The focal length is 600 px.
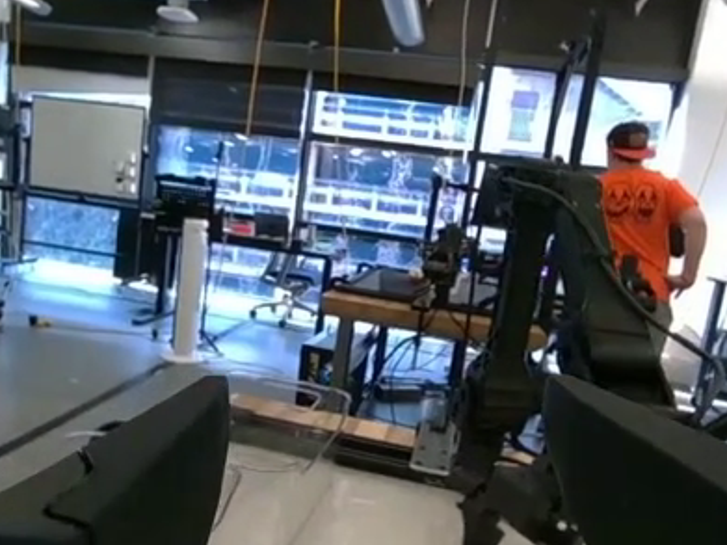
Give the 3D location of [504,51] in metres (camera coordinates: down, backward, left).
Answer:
(-1.645, -4.607, -1.044)

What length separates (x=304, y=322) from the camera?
421.6 cm

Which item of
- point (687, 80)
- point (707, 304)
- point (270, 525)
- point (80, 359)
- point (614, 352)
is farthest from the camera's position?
point (687, 80)

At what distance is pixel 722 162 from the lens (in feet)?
13.99

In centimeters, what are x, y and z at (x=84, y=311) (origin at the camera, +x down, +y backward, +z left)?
(27.9, -416.2, 198.9)

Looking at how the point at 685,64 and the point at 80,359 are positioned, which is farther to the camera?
the point at 685,64

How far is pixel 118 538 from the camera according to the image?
0.200ft

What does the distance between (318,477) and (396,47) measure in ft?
14.30

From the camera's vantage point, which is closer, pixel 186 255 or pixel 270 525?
pixel 270 525

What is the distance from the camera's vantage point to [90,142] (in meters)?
4.36

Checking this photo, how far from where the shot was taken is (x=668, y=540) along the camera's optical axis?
0.07 meters

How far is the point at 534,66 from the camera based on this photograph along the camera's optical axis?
4.54 m

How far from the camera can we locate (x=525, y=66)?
4547 millimetres

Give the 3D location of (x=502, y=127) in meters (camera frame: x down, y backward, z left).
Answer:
(-1.062, -4.531, -1.017)

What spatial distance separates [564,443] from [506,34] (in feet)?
16.30

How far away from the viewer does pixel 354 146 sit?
14.835ft

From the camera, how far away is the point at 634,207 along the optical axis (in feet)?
8.94

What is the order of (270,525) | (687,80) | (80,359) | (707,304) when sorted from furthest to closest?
1. (687,80)
2. (707,304)
3. (80,359)
4. (270,525)

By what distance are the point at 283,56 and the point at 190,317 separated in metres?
2.23

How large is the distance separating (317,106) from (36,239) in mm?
2406

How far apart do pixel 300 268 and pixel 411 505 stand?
3.48 metres

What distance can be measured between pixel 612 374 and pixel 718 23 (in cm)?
478.5

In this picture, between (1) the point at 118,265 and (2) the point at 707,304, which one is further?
(1) the point at 118,265
